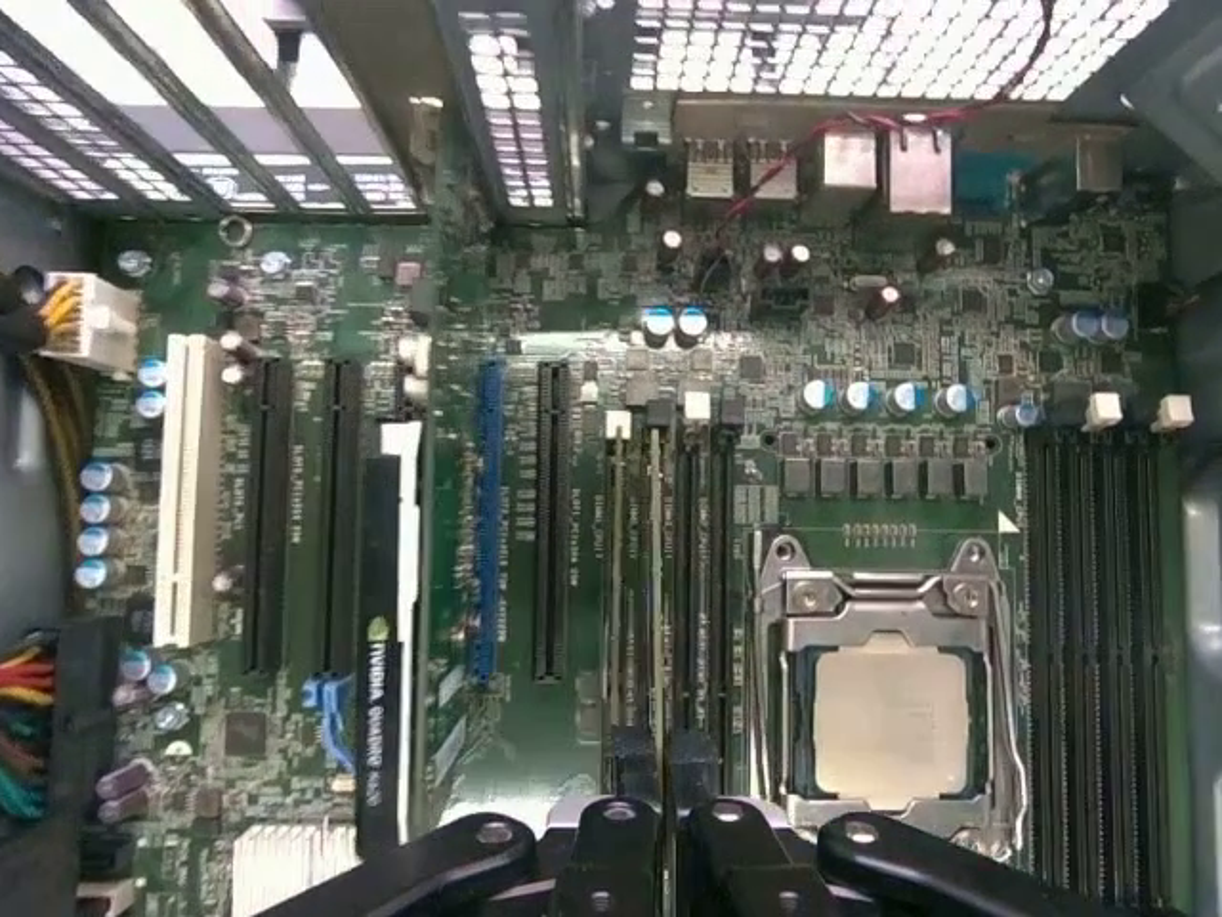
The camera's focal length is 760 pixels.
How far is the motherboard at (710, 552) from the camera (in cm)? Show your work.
Real size: about 30.9 cm
Edges: (105, 564), (1172, 543)
Apparent size = sqrt((1172 - 105)^2 + (564 - 543)^2) = 1067 px
Distance from the camera = focal length * real size / apparent size = 760 * 30.9 / 1067 = 22.0 cm
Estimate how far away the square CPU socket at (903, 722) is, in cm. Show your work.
Real size: about 4.4 cm
Edges: (814, 722), (969, 722)
Apparent size = 969 - 814 = 155 px
Distance from the camera = focal length * real size / apparent size = 760 * 4.4 / 155 = 21.6 cm
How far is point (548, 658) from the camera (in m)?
0.216
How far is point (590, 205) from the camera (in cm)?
22.5
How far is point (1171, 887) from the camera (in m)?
0.212
